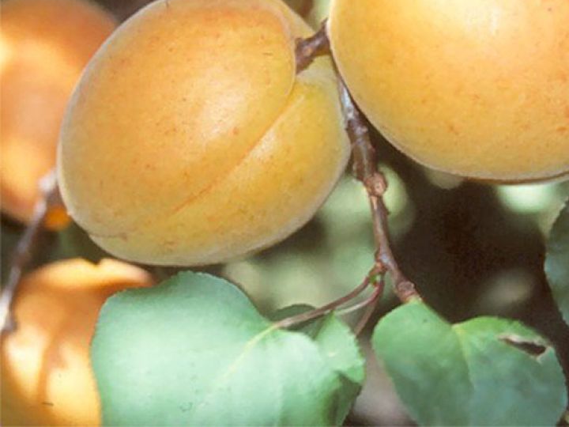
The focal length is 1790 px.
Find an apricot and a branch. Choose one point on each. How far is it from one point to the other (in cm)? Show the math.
Apricot: at (201, 130), depth ≈ 29.1 cm
Branch: at (349, 110), depth ≈ 30.0 cm
Offset in the image plane ≈ 2.4 cm
Depth offset = 30.0 - 29.1 = 0.9 cm
Total distance = √(offset in the image plane² + depth offset²) = √(2.4² + 0.9²) = 2.6 cm
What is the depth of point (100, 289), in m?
0.36
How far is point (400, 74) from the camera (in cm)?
27.6
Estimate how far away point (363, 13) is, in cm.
28.0
